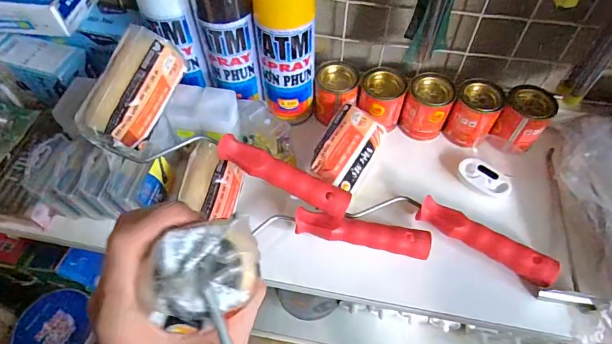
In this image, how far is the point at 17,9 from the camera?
1.446 ft

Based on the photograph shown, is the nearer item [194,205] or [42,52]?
[194,205]

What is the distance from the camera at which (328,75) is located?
0.494 m

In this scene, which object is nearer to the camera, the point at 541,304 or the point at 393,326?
the point at 541,304

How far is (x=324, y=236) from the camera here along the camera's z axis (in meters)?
0.406

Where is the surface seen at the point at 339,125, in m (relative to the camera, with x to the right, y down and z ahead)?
(0.038, -0.053, 0.444)

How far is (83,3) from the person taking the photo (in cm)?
47.0

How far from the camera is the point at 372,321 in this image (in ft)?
2.136

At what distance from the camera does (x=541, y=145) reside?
0.506m

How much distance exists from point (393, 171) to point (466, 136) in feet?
0.327

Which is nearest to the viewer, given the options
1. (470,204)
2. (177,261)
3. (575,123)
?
(177,261)

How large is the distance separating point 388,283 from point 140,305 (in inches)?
12.69

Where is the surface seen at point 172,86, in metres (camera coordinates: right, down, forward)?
(-0.137, -0.089, 0.400)

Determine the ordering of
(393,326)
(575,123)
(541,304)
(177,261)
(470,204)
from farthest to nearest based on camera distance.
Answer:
(393,326), (575,123), (470,204), (541,304), (177,261)

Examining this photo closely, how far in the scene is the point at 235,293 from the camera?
18.1cm

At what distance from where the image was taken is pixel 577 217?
0.424 m

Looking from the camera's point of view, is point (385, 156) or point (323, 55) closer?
point (385, 156)

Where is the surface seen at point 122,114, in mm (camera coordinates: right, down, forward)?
(-171, -53, 361)

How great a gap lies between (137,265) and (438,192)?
1.214 ft

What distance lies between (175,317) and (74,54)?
1.424 feet

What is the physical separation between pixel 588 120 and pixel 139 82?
528mm

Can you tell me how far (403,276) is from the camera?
1.441ft

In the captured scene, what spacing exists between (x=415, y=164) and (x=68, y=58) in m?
0.446
